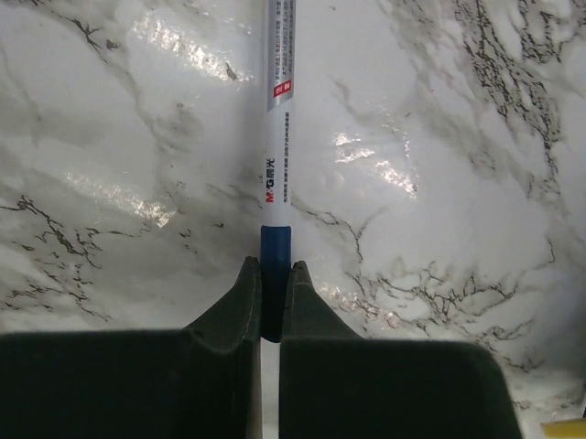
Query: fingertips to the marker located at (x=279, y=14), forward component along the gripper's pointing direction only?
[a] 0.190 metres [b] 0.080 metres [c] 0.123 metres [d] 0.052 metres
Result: d
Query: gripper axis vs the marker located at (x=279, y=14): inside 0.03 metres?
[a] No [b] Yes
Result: a
